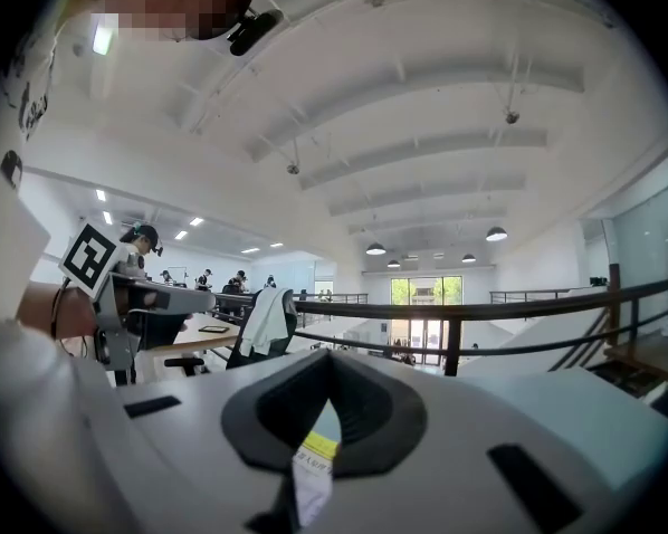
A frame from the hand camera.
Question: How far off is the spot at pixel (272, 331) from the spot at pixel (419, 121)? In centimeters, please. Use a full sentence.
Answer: The estimated distance from the spot at pixel (272, 331) to the spot at pixel (419, 121) is 347 centimeters.

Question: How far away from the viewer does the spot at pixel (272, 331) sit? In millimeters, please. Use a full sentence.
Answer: Looking through the camera, the spot at pixel (272, 331) is about 830 millimeters away.

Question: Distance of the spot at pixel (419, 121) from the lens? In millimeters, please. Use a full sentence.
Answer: Along the camera's viewing axis, the spot at pixel (419, 121) is 2089 millimeters out.

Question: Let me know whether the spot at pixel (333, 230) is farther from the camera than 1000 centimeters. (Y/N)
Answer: N

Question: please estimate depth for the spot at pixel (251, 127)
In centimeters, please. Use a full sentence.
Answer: The depth of the spot at pixel (251, 127) is 213 centimeters.

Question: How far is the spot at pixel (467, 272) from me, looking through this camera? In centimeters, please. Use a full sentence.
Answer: In camera coordinates, the spot at pixel (467, 272) has a depth of 504 centimeters.

